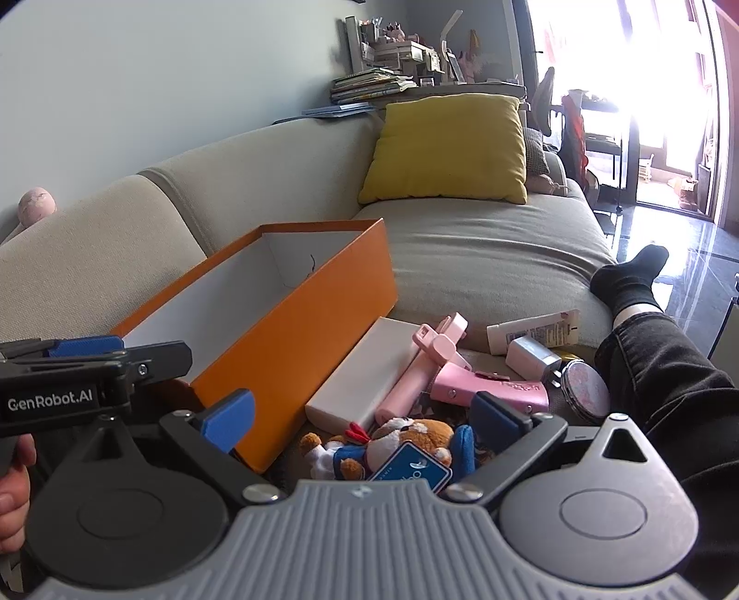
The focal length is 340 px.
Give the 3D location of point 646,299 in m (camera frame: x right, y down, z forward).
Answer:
(0.356, -0.019, 0.340)

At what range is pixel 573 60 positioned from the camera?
1322 millimetres

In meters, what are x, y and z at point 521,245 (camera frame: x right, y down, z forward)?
(0.254, -0.115, 0.535)

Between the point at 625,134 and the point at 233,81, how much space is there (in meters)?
2.024

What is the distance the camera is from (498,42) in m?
1.359

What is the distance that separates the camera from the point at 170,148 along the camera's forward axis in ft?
1.925

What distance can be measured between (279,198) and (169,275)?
279 millimetres

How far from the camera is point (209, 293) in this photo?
413 millimetres

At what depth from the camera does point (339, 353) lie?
342 mm

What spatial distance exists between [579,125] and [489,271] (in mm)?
1255

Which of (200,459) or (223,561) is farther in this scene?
(200,459)

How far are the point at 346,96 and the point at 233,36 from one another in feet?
1.544

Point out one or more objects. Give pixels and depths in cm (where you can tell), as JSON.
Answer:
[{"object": "sofa", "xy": [484, 249], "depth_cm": 54.0}, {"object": "white plug adapter", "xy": [530, 359], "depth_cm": 32.0}, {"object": "pink case", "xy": [492, 387]}, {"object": "soft squeeze tube", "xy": [530, 332], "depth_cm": 35.2}, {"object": "round compact", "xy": [584, 390], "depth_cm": 27.6}]

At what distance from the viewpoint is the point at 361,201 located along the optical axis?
85.9 cm

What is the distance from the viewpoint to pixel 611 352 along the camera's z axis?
30.4 cm

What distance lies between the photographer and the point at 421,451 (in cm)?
19.5

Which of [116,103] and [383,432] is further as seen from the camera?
[116,103]

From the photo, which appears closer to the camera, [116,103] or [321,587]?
[321,587]
